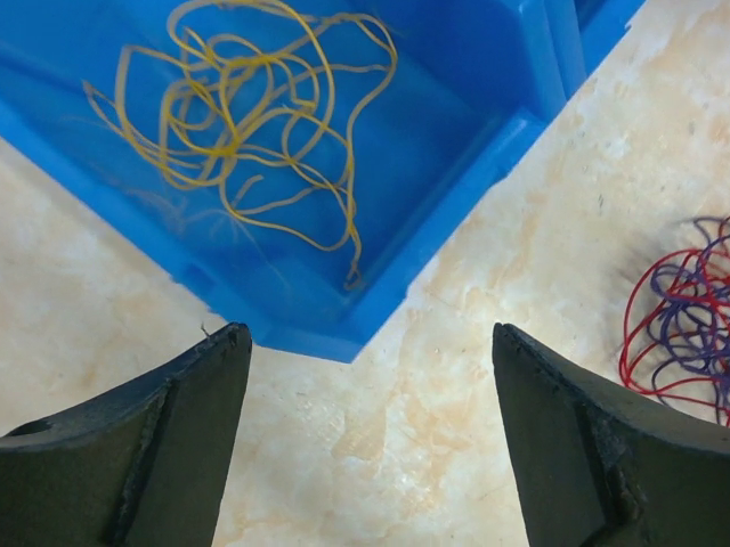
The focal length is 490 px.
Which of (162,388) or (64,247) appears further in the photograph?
(64,247)

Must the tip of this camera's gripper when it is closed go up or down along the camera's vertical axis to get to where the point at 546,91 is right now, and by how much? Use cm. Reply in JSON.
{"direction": "up", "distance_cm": 9.2}

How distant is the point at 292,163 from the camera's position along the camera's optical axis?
0.892 ft

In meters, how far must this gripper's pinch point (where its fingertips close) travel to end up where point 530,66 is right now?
0.120

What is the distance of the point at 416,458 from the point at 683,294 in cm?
17.6

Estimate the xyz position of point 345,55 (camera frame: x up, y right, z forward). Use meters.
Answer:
(0.118, -0.011, 0.266)

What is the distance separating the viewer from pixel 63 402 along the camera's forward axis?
0.302 meters

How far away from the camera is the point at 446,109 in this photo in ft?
0.867

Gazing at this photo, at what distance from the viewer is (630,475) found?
69 millimetres

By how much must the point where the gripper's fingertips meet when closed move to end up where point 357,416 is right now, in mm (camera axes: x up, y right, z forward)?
(-65, -6, 141)

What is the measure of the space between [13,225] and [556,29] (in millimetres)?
309

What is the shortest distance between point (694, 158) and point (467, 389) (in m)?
0.177

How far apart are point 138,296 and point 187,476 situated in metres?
0.217

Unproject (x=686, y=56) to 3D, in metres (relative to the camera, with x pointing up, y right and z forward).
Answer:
(0.116, 0.171, 0.258)

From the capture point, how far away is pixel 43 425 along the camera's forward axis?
0.079 m

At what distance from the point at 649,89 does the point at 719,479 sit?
0.268 m

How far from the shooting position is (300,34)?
0.875 feet

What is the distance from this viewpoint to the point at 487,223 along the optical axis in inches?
10.78

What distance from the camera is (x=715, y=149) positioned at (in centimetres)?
26.1

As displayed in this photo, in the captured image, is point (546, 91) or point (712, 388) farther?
point (712, 388)

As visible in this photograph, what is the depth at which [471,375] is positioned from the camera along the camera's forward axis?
283mm

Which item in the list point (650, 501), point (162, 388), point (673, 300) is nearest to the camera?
point (650, 501)

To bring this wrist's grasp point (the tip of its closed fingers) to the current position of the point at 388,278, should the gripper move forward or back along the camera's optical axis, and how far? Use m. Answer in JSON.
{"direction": "forward", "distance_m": 0.063}

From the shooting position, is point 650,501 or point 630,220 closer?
point 650,501

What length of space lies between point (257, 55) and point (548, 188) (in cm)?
17.6

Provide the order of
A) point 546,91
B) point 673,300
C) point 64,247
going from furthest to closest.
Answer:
1. point 64,247
2. point 673,300
3. point 546,91

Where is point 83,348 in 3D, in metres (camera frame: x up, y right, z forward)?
(-0.045, -0.170, 0.298)
